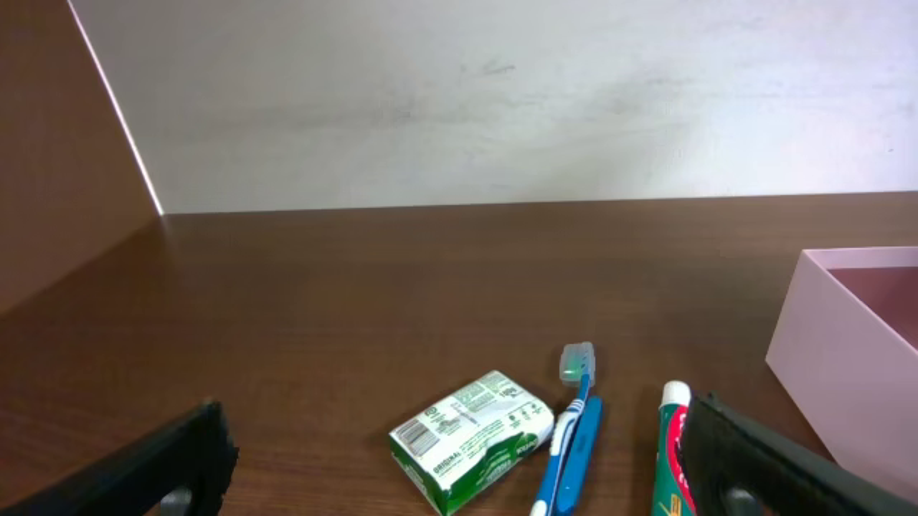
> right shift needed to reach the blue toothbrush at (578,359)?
Yes
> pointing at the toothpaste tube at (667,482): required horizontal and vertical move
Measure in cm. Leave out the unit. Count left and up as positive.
[-11.0, -14.1]
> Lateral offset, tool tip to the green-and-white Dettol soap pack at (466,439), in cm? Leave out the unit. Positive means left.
-0.4
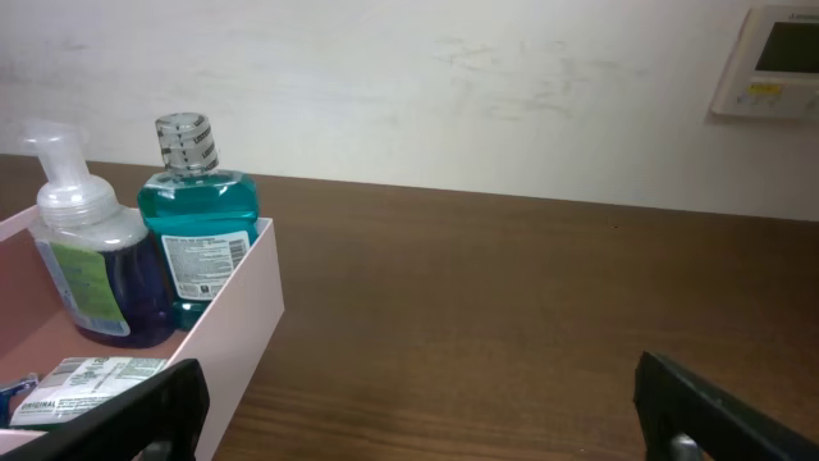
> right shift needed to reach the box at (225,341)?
No
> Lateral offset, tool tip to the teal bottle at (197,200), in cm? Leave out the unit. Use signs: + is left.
14.1
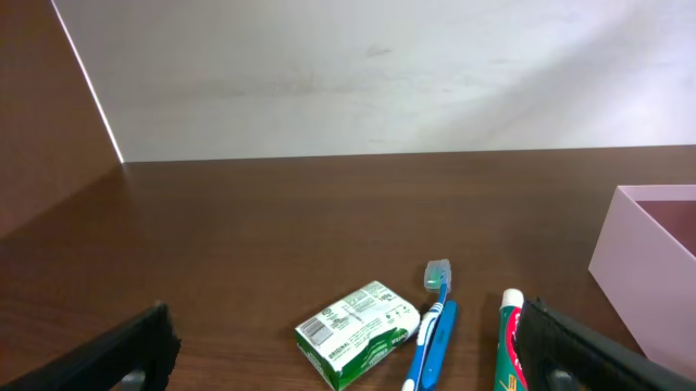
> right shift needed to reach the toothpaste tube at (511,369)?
Yes
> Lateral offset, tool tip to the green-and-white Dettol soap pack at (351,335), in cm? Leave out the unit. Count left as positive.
-0.2
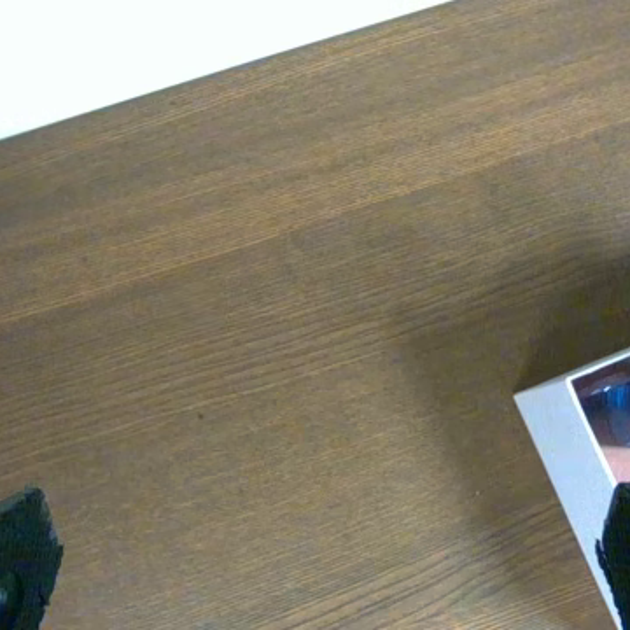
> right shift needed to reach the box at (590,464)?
Yes
